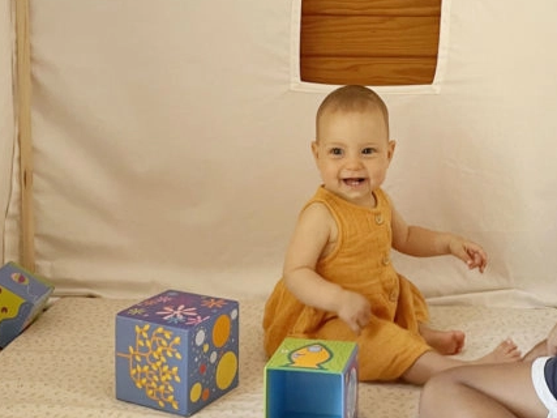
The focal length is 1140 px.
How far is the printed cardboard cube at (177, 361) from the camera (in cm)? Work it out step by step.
Edges: (178, 290), (178, 416)
True size: about 22.3 cm
Size in the image = 416 - 290 = 126 px
Distance = focal length * true size / size in the image = 1140 * 22.3 / 126 = 201.8 cm
